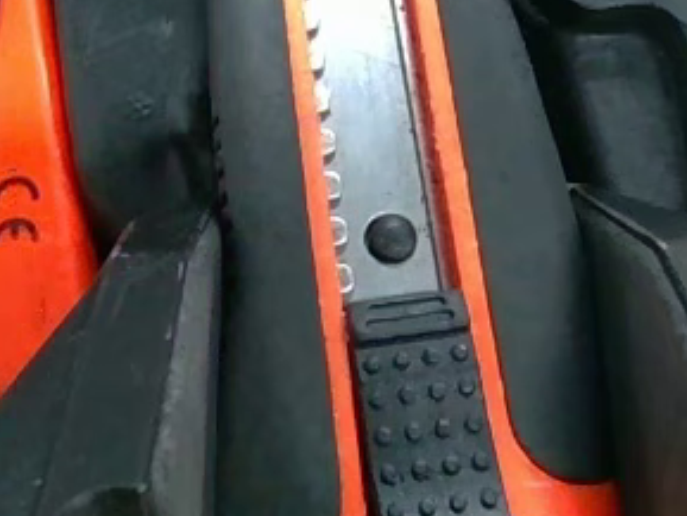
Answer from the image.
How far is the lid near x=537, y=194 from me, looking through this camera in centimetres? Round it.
not in the image
I'd like the distance from the camera to the spot at pixel x=621, y=472. In centimetres, please. Round it.
9
